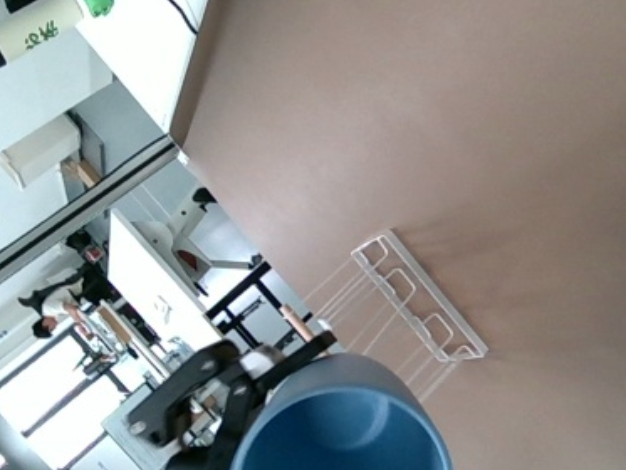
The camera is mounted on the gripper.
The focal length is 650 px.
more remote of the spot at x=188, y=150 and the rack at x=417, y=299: the spot at x=188, y=150
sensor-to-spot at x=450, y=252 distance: 0.819m
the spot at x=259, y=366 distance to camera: 0.362m
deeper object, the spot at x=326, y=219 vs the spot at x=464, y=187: the spot at x=326, y=219
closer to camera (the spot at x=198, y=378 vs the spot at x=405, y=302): the spot at x=198, y=378
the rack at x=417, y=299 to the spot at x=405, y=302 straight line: 0.040m
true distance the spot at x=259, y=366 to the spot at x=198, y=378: 0.037m
